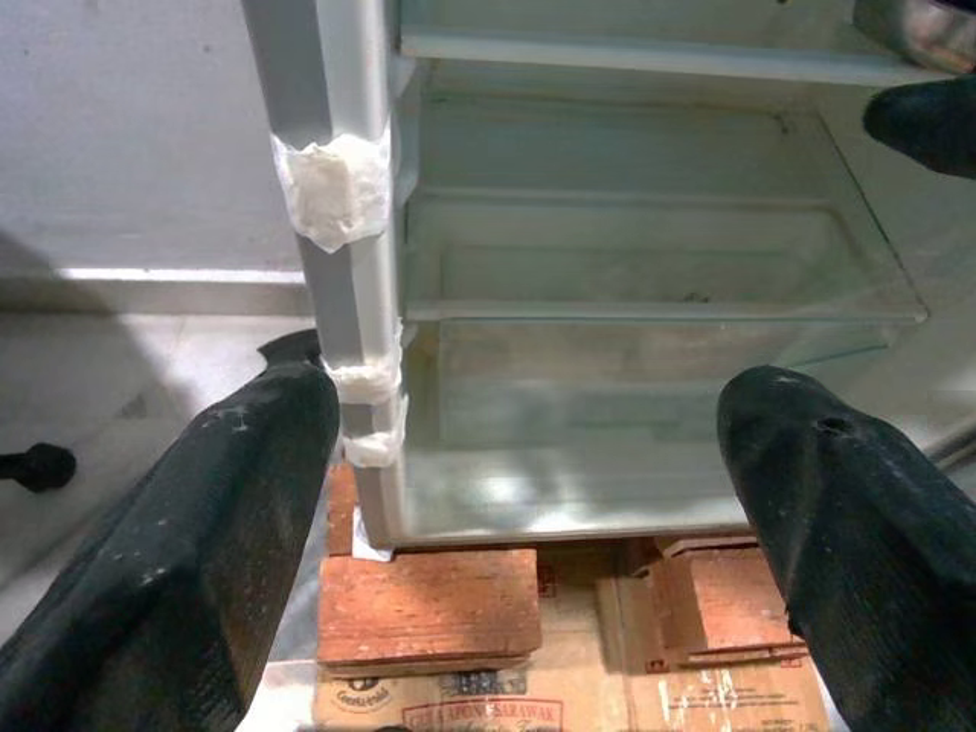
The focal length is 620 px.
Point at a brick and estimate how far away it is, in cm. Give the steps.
Position in the image: (429, 603)
Opposite edges: (318, 615), (541, 611)
Span in pixels = sqrt((541 - 318)^2 + (615 - 611)^2) = 223 px
True span: about 20.3 cm
Distance = focal length * true span / span in pixels = 620 * 20.3 / 223 = 56.4 cm
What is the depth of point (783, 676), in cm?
73.8
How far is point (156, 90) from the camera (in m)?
0.62
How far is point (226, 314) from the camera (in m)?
0.90
